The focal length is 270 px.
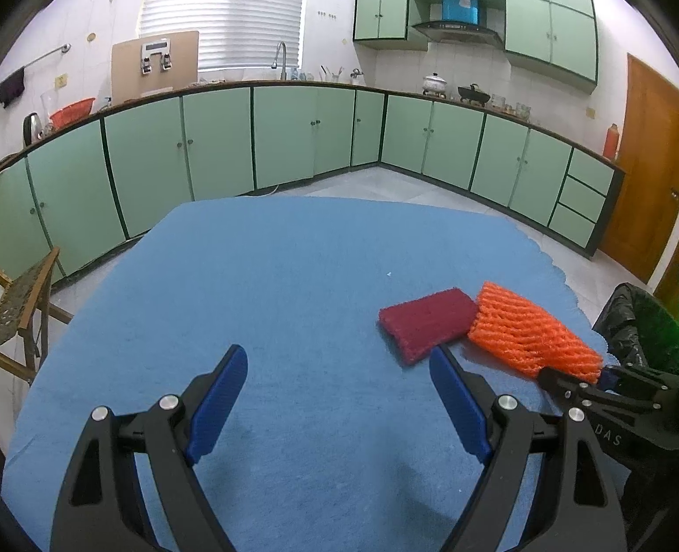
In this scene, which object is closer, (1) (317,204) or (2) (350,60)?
(1) (317,204)

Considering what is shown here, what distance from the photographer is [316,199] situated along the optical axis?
1.253 ft

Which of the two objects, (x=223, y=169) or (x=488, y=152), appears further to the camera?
(x=488, y=152)

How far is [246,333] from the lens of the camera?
0.608ft

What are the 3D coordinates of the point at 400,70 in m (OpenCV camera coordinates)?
(0.664, -2.249, 2.266)

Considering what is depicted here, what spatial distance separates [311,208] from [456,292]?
0.224 m

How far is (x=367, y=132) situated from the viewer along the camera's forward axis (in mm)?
2137

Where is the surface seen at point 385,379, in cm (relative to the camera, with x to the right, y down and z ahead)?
(3.0, 6.6, 16.3)

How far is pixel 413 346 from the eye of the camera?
17.0 cm

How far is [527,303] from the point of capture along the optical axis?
186mm

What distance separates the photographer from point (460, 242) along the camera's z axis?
307 millimetres

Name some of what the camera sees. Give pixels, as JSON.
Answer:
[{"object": "black bag", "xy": [631, 316]}, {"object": "wooden chair", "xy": [17, 316]}]

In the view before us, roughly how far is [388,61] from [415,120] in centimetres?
110.4

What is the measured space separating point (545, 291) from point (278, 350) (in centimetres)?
28.2

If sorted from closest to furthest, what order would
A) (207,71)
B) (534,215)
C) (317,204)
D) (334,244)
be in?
1. (334,244)
2. (317,204)
3. (207,71)
4. (534,215)

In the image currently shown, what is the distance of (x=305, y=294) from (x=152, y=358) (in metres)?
0.135

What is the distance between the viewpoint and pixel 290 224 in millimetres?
318

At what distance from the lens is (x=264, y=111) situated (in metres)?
1.376
